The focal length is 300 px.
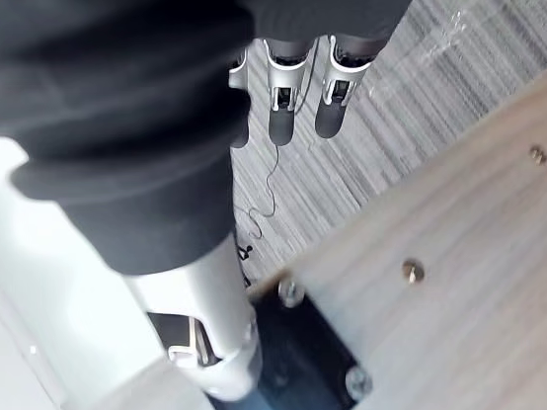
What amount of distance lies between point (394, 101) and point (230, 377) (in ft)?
2.988

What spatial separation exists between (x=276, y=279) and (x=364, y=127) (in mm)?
957

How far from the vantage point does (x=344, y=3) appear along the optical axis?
7.5cm

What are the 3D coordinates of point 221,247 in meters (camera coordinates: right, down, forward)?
(-0.012, 0.010, 0.067)

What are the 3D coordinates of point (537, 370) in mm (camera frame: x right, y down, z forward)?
(94, 59, 111)

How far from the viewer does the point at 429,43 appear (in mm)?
716

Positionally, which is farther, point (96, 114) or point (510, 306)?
point (510, 306)

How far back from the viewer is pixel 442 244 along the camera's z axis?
0.411 ft

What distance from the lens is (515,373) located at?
0.109m

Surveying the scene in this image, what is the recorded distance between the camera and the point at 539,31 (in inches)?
22.39

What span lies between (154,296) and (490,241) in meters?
0.131

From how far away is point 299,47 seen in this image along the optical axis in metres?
0.126

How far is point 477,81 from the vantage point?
0.689m

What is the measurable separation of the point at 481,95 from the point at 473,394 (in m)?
0.771

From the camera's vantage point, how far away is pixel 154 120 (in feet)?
0.153

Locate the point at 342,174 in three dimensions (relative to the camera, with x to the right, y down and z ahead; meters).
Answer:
(0.263, -0.118, 1.185)

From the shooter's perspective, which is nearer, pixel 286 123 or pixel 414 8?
pixel 286 123

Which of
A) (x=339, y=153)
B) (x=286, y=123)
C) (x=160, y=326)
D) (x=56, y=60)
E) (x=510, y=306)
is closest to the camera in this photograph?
(x=56, y=60)

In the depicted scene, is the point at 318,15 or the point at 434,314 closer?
the point at 318,15

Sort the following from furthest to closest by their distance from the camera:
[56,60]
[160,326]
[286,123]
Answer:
[286,123]
[160,326]
[56,60]

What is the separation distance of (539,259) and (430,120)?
78.2 centimetres

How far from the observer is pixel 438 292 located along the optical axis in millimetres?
117

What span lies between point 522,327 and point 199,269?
123 mm
